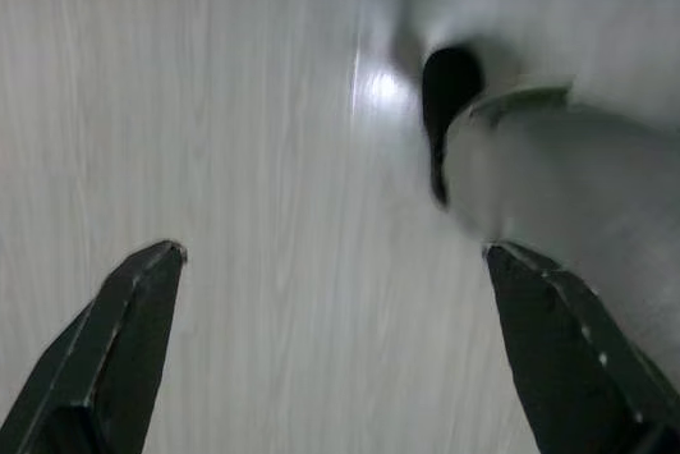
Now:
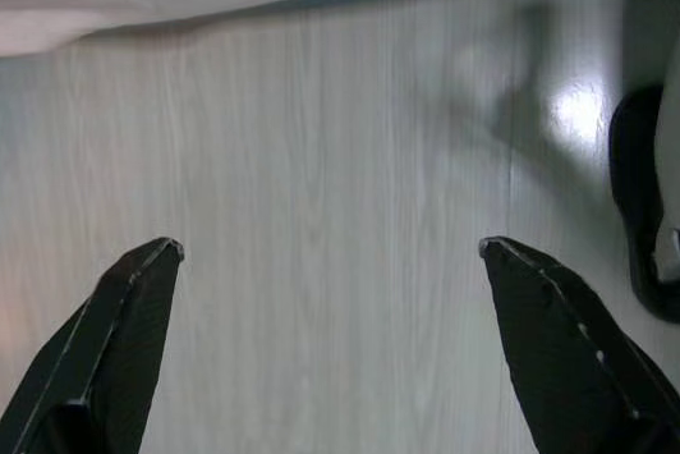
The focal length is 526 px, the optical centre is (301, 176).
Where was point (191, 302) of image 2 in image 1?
[86, 211]
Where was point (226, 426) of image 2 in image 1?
hidden
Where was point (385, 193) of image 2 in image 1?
[259, 119]
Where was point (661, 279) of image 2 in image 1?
[449, 187]
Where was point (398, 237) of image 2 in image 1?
[268, 155]
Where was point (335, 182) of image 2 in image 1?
[218, 108]
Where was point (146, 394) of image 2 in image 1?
on the gripper
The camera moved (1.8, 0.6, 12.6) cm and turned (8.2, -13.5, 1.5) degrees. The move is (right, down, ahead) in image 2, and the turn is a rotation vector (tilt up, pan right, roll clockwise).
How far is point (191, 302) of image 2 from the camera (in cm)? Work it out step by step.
Match in image 1: (86, 211)
Lens distortion: small
Without the rotation = (86, 211) rotated by (-8.2, 13.5, -1.5) degrees = (219, 287)
Disparity in x = 219 - 191 = 28 px
Pixels from centre = 219 - 301 = -82 px
Depth = (focal length · move right - pixels from centre · move ahead) / disparity = (526 · 1.8 - (-82) · 12.6) / 28 = (946.8 - (-1033.2)) / 28 = 1980 / 28 = 70.7 cm
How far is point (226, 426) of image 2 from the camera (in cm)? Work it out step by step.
Match in image 1: hidden, so can't triangulate
Depth by eye ≈ 72.6 cm
